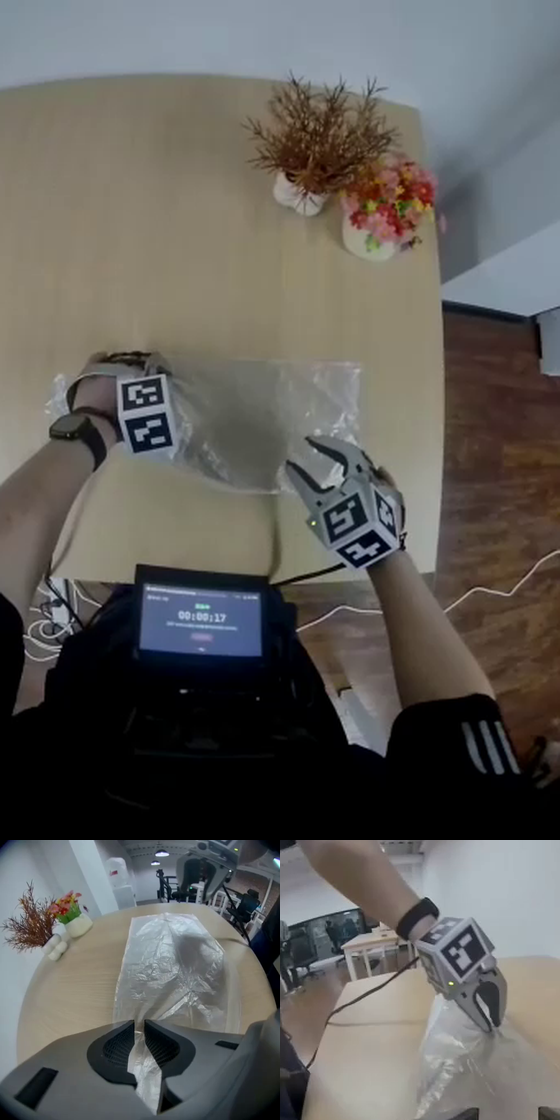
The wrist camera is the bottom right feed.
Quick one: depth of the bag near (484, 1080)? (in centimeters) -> Roughly 20 centimeters
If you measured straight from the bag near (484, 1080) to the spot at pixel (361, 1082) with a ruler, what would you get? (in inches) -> Roughly 7 inches
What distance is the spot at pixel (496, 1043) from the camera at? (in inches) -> Roughly 10 inches
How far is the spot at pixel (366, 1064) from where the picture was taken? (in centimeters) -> Roughly 30 centimeters
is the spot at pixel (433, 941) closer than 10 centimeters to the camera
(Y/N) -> N
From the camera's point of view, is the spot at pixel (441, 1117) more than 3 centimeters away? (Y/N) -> Y
